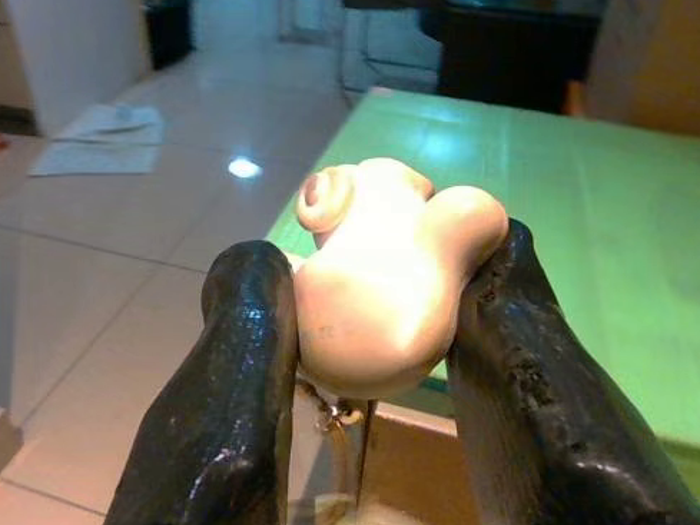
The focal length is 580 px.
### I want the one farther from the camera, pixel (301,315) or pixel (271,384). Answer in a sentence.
Pixel (301,315) is deeper.

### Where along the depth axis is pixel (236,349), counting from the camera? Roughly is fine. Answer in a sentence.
I'd say 69 mm.

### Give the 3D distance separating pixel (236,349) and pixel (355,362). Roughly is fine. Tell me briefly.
Close to 21 mm.

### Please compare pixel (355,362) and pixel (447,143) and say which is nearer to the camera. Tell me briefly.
Pixel (355,362), by the look of it.

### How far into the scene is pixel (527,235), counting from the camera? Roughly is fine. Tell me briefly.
91 mm from the camera.

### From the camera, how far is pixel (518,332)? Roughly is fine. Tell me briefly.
Estimated at 71 mm.

